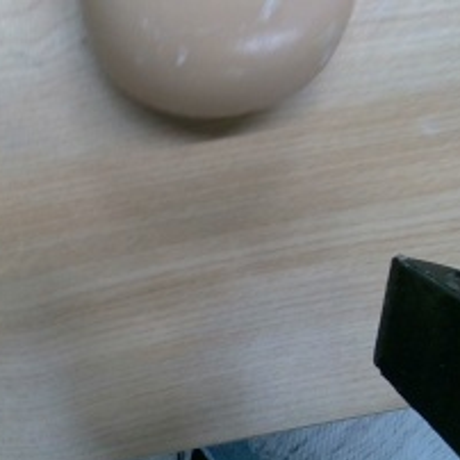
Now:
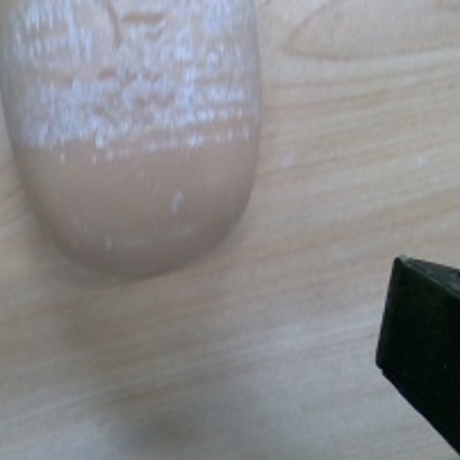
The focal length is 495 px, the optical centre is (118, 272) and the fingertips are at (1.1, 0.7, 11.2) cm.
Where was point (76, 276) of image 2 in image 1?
[124, 133]
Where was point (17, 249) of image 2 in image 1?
[59, 93]
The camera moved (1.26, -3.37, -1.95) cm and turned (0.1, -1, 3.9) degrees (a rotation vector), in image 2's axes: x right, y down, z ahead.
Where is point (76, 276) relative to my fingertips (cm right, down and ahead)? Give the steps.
In image 1: (124, 133)
Lens distortion: small
Without the rotation = (124, 133) rotated by (-0.1, 1, -3.9) degrees = (123, 134)
Shift in y = 134 - 276 = -142 px
Pixels from centre = 134 - 272 = -138 px
Depth = (focal length * move down - pixels from centre * move ahead) / shift = (495 * (-3.37) - (-138) * (-1.95)) / (-142) = (-1668.15 - 269.1) / (-142) = -1937.25 / (-142) = 13.6 cm
Right of the camera = (x - centre x) * depth / focal length = (76 - 118) * 13.6 / 495 = -1.2 cm
Down from the camera = (y - centre y) * depth / focal length = (276 - 272) * 13.6 / 495 = 0.1 cm
From the fingertips = (right, down, depth) - fingertips = (-1.2, 0.1, 13.6) - (1.1, 0.7, 11.2) = (-2.3, -0.6, 2.4) cm
Between the fingers? no
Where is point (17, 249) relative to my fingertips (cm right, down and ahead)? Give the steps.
In image 1: (59, 93)
Lens distortion: small
Without the rotation = (59, 93) rotated by (-0.1, 1, -3.9) degrees = (56, 98)
Shift in y = 98 - 249 = -151 px
Pixels from centre = 98 - 272 = -174 px
Depth = (focal length * move down - pixels from centre * move ahead) / shift = (495 * (-3.37) - (-174) * (-1.95)) / (-151) = (-1668.15 - 339.3) / (-151) = -2007.45 / (-151) = 13.3 cm
Right of the camera = (x - centre x) * depth / focal length = (17 - 118) * 13.3 / 495 = -2.7 cm
Down from the camera = (y - centre y) * depth / focal length = (249 - 272) * 13.3 / 495 = -0.6 cm
From the fingertips = (right, down, depth) - fingertips = (-2.7, -0.6, 13.3) - (1.1, 0.7, 11.2) = (-3.8, -1.3, 2.1) cm
Between the fingers? no
